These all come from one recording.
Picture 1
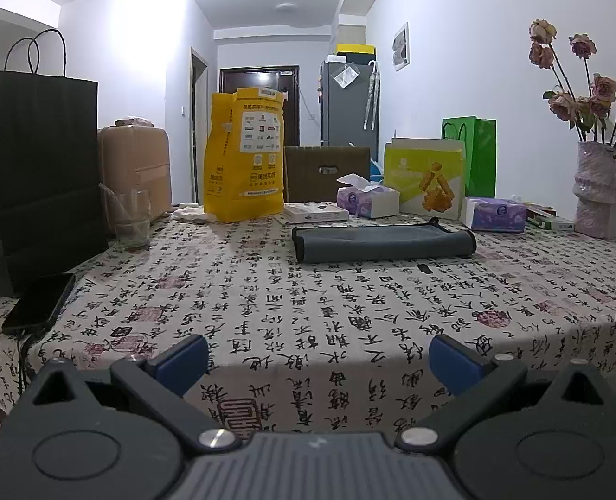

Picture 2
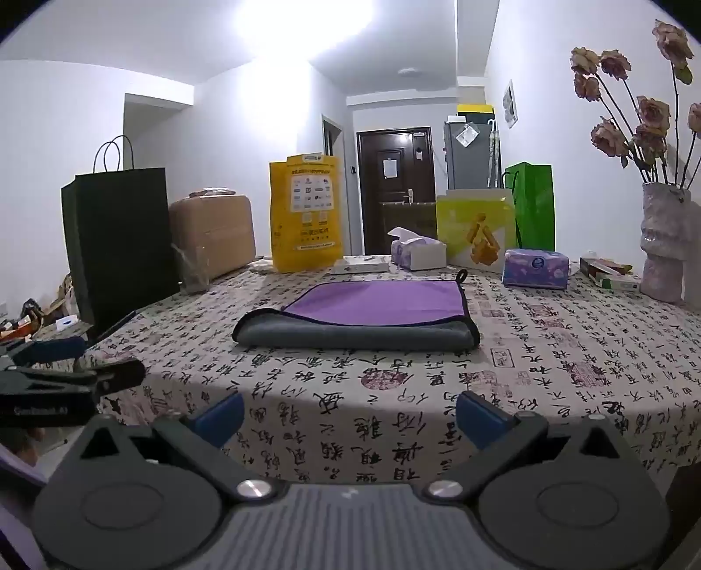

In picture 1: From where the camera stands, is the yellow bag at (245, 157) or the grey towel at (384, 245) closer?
grey towel

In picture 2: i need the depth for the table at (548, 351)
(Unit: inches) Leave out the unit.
12.6

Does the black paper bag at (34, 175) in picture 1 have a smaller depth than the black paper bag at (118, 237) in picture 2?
Yep.

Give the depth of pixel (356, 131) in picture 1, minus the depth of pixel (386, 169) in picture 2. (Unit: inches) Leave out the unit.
-56.8

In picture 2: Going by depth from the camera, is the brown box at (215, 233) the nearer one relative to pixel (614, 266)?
Nope.

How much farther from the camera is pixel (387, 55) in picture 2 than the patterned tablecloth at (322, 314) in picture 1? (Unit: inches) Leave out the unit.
97.5

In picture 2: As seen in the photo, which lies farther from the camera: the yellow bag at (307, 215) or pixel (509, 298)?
yellow bag at (307, 215)

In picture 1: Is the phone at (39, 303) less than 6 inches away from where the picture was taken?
Nope.

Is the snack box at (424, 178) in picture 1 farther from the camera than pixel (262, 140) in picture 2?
Nope.

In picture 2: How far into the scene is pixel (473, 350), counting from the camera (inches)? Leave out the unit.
13.7

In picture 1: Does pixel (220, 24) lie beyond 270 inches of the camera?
Nope.

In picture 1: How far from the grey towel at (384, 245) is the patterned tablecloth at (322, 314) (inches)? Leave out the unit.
7.9

